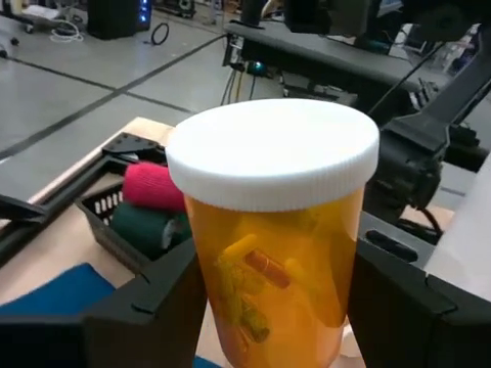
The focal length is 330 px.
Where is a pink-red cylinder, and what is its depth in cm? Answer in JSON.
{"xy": [154, 184], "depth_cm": 31.4}
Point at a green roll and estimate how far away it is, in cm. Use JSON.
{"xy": [145, 225], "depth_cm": 31.7}
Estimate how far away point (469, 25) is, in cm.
18.9
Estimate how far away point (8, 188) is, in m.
1.584
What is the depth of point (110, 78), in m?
2.994
